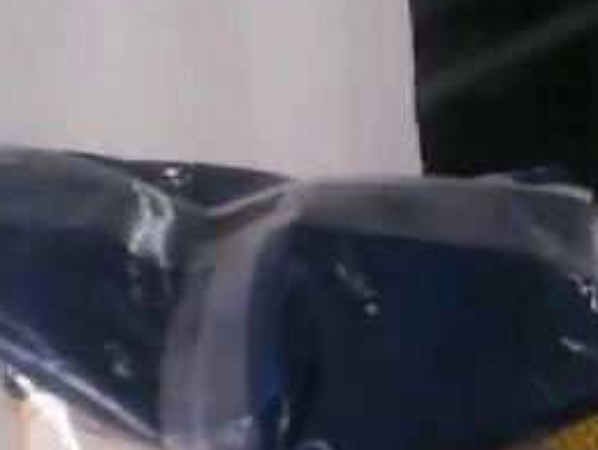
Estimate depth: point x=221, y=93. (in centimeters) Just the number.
79.6
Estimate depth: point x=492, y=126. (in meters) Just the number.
2.850
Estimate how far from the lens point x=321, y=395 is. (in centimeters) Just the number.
10.4
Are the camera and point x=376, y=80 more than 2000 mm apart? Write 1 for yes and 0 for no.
0
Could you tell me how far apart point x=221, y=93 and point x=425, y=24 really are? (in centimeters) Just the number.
159.0
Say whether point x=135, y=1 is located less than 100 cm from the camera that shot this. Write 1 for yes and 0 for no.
1
